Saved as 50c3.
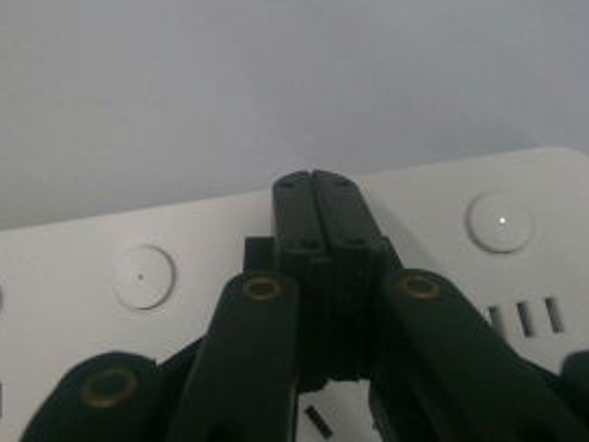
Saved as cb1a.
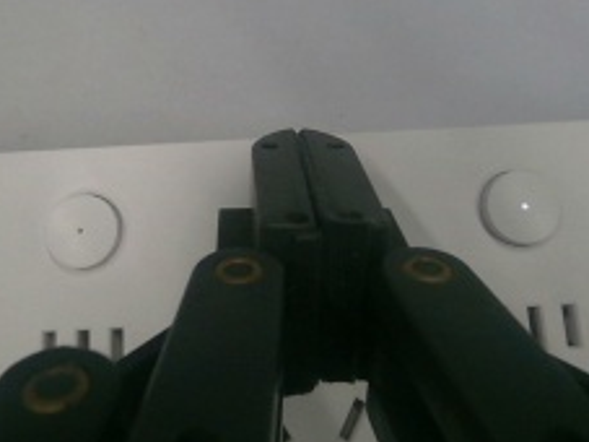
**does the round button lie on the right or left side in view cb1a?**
right

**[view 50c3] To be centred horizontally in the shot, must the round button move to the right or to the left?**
left

